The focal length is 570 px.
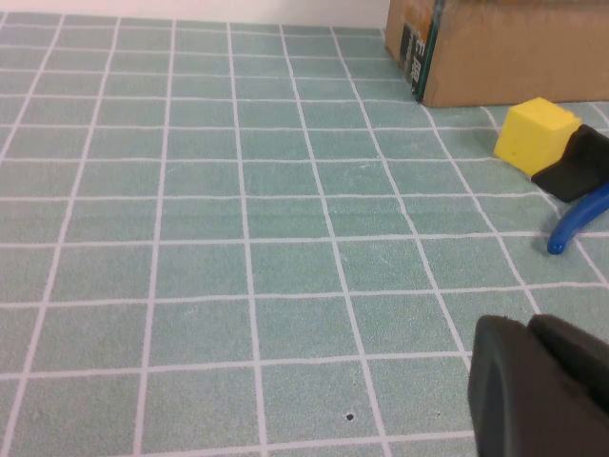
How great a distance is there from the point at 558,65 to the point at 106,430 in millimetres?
417

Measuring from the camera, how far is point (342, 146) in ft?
1.366

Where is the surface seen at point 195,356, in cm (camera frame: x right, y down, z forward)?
(-4.9, 5.6, 26.6)

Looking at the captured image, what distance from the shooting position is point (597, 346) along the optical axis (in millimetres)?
93

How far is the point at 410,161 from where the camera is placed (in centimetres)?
40.5

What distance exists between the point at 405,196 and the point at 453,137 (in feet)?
0.299

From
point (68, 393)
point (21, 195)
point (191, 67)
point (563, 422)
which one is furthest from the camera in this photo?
point (191, 67)

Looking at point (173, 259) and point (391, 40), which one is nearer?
point (173, 259)

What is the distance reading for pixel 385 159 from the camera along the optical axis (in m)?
0.405

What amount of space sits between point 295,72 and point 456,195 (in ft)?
0.677

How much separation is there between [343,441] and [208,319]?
0.294 ft

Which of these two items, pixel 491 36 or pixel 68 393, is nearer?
pixel 68 393

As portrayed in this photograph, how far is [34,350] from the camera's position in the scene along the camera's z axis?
10.48 inches

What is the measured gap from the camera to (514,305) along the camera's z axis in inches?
11.84

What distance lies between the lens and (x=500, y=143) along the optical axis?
41.2 cm

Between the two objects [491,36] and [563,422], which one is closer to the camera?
[563,422]

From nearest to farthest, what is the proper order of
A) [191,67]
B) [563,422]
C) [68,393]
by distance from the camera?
[563,422]
[68,393]
[191,67]

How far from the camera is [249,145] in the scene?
0.411 metres

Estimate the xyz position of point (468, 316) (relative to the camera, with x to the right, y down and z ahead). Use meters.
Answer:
(0.085, 0.041, 0.293)

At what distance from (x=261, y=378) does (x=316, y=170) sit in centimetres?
17.3

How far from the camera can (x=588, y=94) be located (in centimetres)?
48.6

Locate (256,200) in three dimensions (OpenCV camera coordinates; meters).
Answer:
(-0.028, -0.022, 0.360)
